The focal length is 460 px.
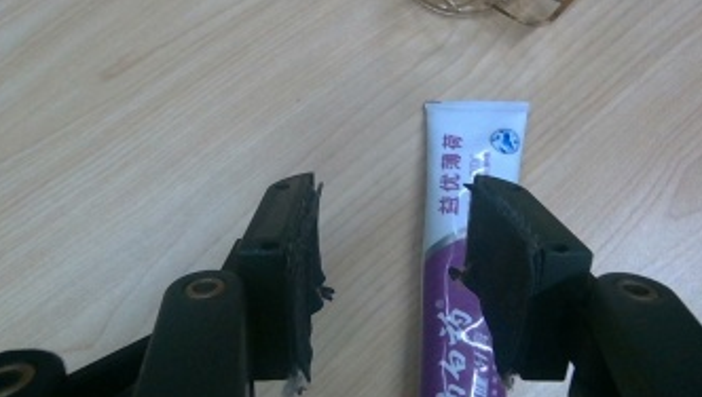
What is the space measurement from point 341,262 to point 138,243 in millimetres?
92

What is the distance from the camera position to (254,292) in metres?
0.08

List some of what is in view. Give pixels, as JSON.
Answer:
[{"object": "tube", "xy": [457, 294]}]

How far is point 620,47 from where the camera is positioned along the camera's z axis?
220mm

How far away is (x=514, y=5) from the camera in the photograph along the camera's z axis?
0.22m

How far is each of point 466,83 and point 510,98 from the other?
22mm

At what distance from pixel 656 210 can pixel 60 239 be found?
0.874 feet

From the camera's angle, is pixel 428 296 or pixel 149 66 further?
pixel 149 66

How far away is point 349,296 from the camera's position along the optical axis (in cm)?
19.6

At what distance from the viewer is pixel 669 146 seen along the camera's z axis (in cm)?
20.6

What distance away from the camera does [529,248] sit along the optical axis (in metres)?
0.08

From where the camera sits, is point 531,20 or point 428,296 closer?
point 428,296

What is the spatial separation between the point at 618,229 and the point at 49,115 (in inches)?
10.65

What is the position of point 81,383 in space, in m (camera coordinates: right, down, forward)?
(-0.037, 0.025, 0.062)

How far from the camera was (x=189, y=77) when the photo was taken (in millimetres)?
226

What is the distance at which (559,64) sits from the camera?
219mm

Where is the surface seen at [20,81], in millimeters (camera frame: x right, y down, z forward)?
(-167, -59, 229)
